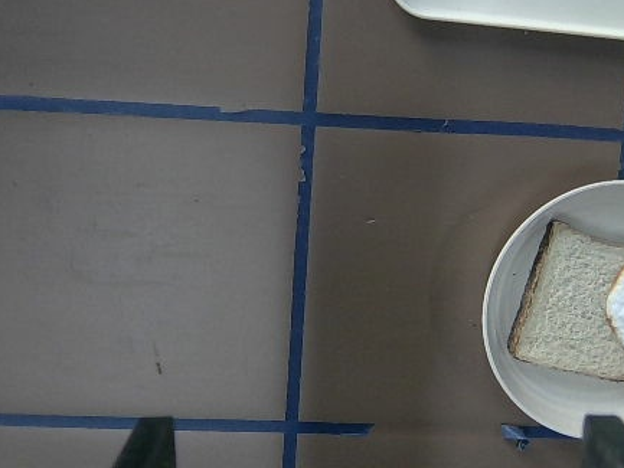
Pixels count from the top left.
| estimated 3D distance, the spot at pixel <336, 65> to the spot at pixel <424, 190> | 11 cm |
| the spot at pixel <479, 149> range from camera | 49 cm |
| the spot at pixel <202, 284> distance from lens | 50 cm |
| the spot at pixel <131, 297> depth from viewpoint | 50 cm |
